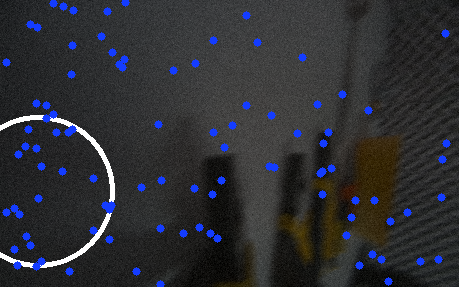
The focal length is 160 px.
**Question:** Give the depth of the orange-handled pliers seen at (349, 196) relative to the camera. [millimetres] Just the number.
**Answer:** 285

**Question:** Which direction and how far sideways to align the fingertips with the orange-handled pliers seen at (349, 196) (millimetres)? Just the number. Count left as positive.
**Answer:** -187

